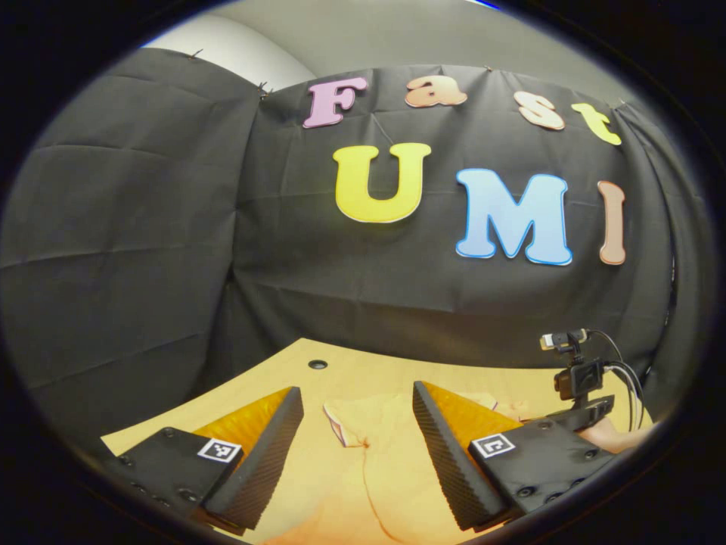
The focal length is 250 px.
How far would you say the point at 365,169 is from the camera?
856 mm

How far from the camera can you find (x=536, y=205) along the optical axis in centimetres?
62.2

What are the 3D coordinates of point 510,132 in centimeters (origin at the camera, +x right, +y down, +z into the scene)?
(58.2, -62.4, 66.1)

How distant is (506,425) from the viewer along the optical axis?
74 mm

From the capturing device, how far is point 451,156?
754 millimetres

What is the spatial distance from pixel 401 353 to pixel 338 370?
0.24 metres

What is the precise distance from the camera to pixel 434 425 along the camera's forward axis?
0.297 feet

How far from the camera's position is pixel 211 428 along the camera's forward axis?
7.2 centimetres

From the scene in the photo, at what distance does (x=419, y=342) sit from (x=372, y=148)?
2.748ft

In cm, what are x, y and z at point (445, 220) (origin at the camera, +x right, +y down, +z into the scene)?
(27.2, -19.4, 74.7)

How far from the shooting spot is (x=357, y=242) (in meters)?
0.84

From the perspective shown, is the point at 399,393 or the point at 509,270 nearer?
the point at 399,393

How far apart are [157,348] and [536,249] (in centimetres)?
137.4

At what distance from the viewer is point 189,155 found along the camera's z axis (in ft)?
2.46

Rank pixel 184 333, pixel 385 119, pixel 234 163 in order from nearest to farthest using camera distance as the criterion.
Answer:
pixel 184 333 → pixel 385 119 → pixel 234 163

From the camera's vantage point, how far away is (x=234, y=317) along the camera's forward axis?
1.02 metres

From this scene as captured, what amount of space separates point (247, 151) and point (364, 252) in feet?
3.24

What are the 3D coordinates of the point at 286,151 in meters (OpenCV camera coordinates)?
(-0.364, -0.675, 1.001)

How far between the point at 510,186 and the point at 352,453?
37.42 inches

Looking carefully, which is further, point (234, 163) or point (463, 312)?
point (234, 163)

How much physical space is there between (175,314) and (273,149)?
0.99m

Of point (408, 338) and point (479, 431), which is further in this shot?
point (408, 338)

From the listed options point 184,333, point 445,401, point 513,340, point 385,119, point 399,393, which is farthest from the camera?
point 385,119
